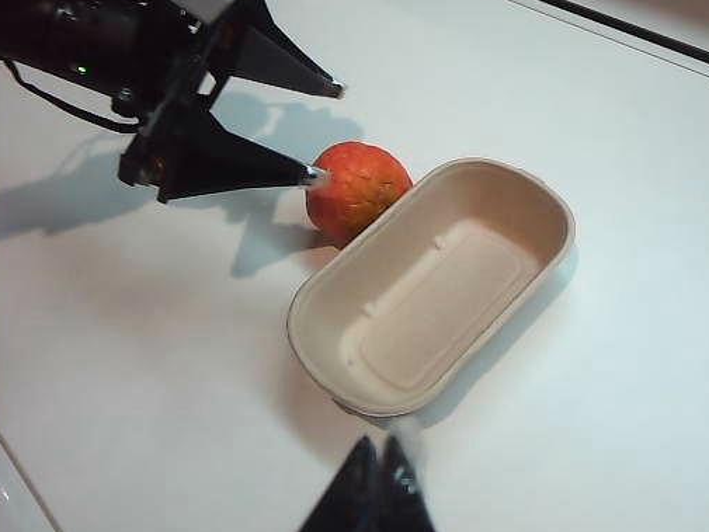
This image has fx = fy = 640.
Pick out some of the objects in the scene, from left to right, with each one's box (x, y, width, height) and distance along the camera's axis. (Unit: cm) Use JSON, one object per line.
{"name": "beige tray", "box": [286, 159, 288, 256], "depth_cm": 42.4}
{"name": "orange fruit", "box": [306, 142, 105, 104], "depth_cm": 42.7}

